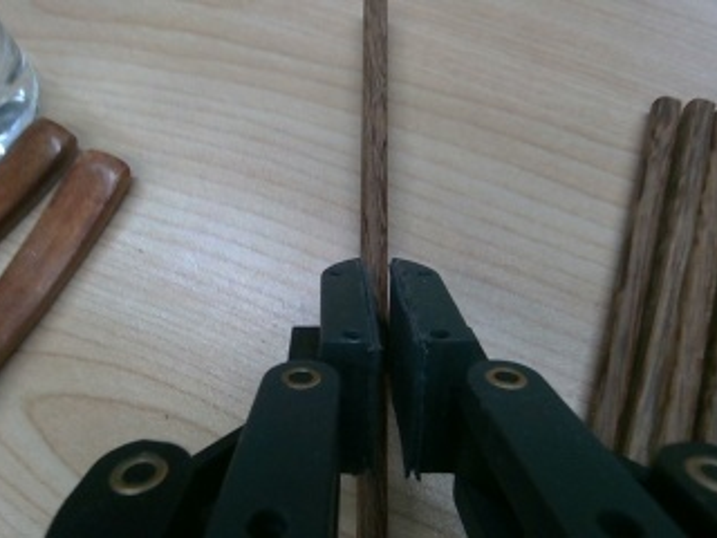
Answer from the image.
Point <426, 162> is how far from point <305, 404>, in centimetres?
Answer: 9.3 centimetres.
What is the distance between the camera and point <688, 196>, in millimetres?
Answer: 128 millimetres.
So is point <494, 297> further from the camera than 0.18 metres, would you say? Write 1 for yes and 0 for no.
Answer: 0
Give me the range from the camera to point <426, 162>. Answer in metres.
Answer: 0.139 metres.
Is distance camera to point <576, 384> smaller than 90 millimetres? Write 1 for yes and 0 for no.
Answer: 0
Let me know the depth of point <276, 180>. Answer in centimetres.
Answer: 13.6 centimetres.
